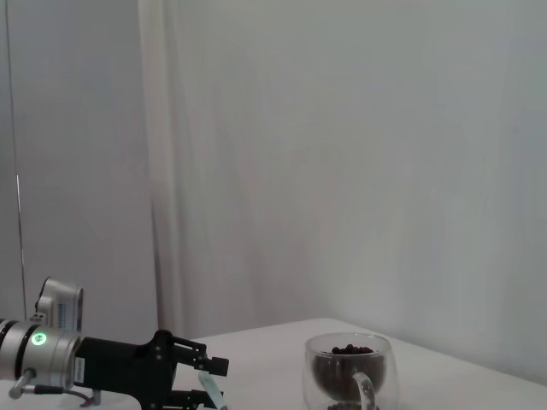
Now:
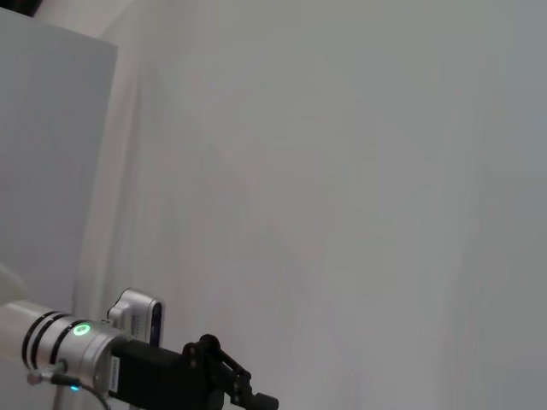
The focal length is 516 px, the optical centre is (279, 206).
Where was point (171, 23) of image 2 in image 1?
out of view
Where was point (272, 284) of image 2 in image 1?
[328, 161]
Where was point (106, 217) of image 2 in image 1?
[161, 127]
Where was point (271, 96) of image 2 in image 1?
out of view
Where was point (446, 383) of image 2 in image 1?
[504, 221]
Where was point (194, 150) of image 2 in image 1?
[230, 45]
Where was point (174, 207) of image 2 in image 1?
[223, 105]
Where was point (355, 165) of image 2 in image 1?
[393, 27]
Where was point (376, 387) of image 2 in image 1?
[438, 236]
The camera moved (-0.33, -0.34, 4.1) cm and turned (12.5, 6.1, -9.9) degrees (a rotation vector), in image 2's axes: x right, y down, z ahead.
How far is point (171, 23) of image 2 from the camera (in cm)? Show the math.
Match in image 1: out of view, so can't triangulate
Depth by eye ~ 132.4 cm
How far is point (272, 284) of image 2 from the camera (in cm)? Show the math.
Match in image 1: (328, 161)
Lens distortion: small
Without the rotation = (328, 161) rotated by (-12.5, -6.1, 9.9) degrees = (270, 278)
Disparity in y = 278 - 284 = -6 px, too small to triangulate
Depth by eye ~ 84.7 cm
